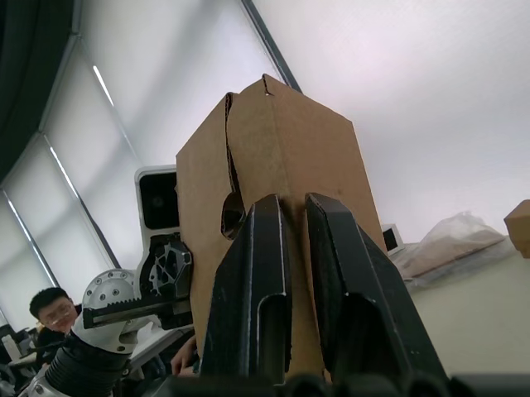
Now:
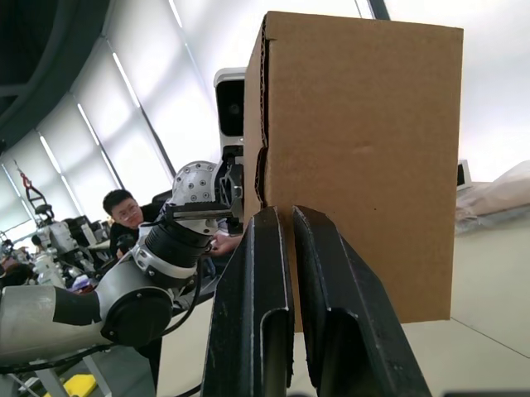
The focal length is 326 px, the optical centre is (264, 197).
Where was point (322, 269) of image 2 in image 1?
on the gripper
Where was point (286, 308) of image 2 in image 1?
on the gripper
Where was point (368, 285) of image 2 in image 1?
on the gripper
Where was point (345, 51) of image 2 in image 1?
moved
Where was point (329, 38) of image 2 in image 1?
moved
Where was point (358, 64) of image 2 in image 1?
moved
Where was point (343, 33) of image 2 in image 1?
moved
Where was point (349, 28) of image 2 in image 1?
moved
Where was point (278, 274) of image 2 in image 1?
on the gripper
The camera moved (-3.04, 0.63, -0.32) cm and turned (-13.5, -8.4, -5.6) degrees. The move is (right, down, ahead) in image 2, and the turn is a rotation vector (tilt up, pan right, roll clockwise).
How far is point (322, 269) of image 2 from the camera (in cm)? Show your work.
In image 1: it moves with the camera, so can't triangulate
Depth: about 6.7 cm
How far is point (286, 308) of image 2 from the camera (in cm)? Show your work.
In image 1: it moves with the camera, so can't triangulate
Depth: about 6.1 cm
